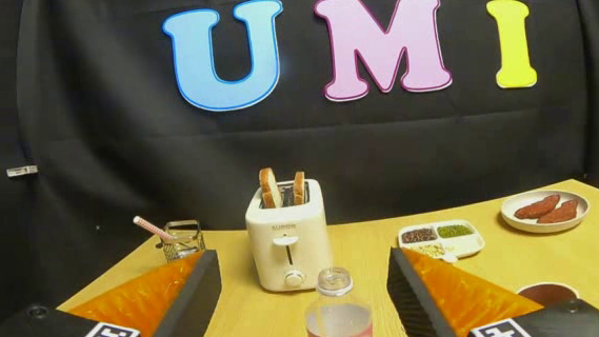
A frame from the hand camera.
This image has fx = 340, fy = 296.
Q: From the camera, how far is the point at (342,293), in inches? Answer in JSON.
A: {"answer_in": 10.7}
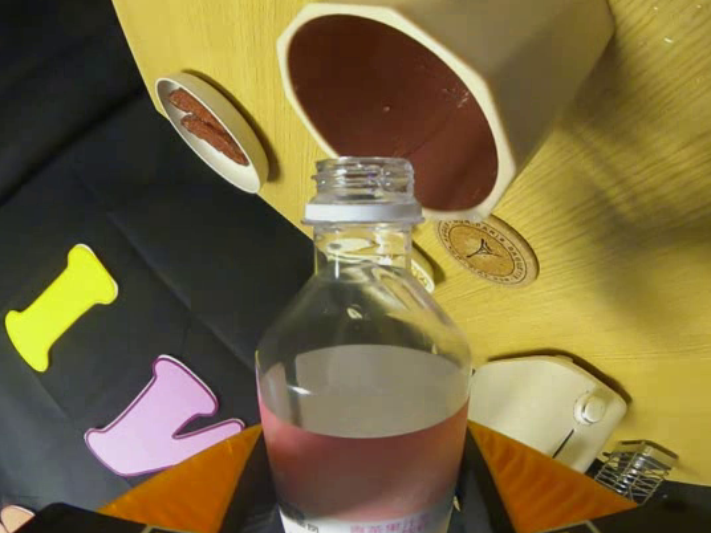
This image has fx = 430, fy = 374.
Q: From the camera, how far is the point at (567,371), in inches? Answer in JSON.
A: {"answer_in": 14.0}
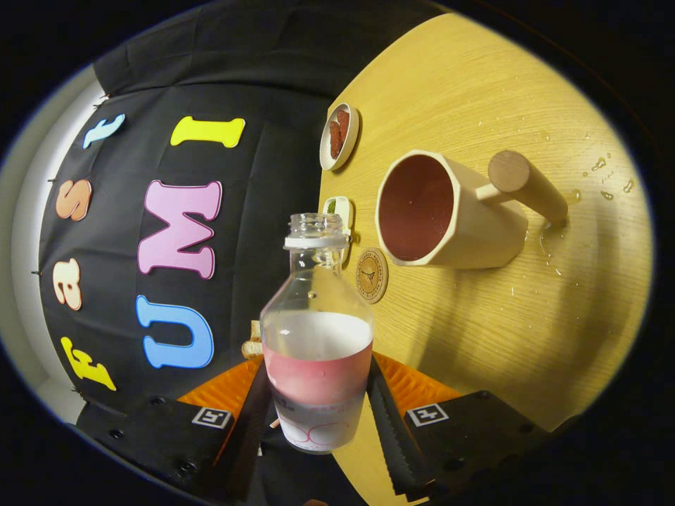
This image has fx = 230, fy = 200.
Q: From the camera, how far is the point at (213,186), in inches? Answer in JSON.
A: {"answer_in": 25.3}
